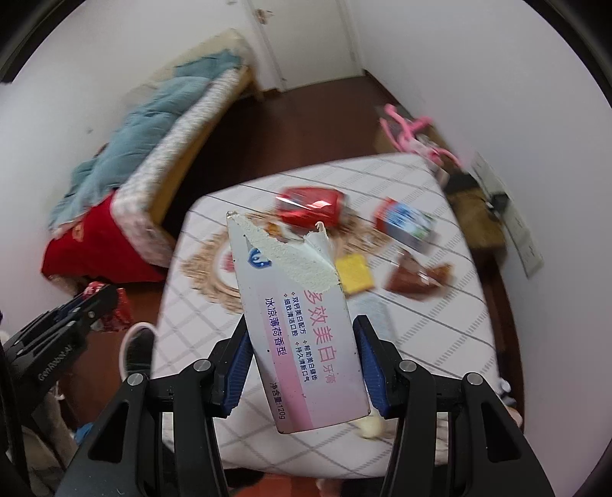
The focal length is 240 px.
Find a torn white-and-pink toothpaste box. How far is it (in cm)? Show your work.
Position in the image: (302, 325)
Edge pixels: (247, 328), (346, 304)
Size in the image = √((346 − 247)² + (328 − 304)²) = 102 px
Physical size ≈ 4.2 cm
Depth = focal length × physical size / size in the image = 240 × 4.2 / 102 = 9.9 cm
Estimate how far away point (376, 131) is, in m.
1.23
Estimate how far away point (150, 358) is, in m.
0.68
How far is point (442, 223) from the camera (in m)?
0.34
